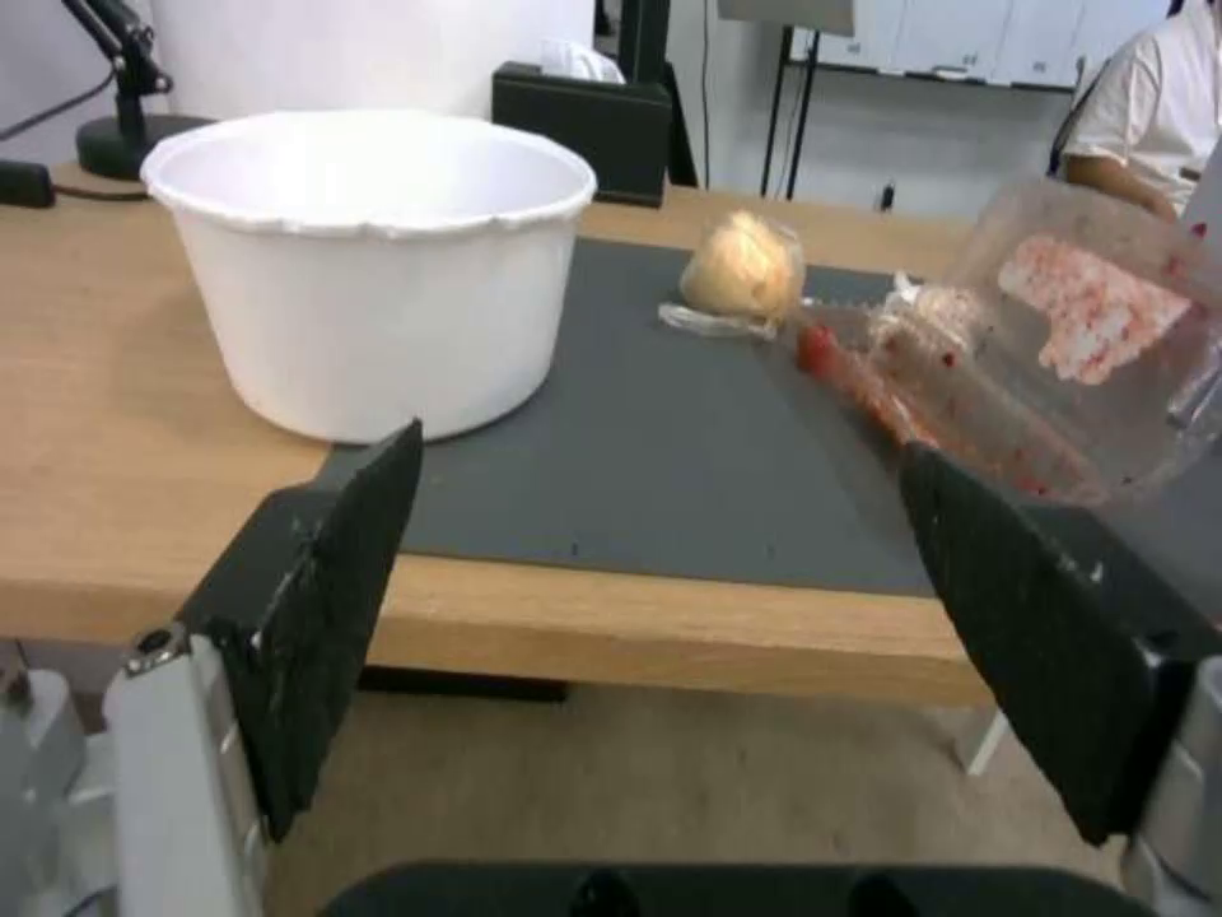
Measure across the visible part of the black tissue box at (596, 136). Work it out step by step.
True size ≈ 19.4 cm
Endpoints: (494, 121), (669, 148)
Apparent size = √((669 - 494)² + (148 - 121)²) = 177 px
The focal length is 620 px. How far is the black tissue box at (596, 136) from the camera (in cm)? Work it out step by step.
Distance = focal length × true size / apparent size = 620 × 19.4 / 177 = 68.0 cm
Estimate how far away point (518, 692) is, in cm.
119.7
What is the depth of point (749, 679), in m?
0.265
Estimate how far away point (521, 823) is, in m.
1.020
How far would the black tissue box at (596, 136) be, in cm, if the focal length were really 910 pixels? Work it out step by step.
Distance = focal length × true size / apparent size = 910 × 19.4 / 177 = 99.7 cm
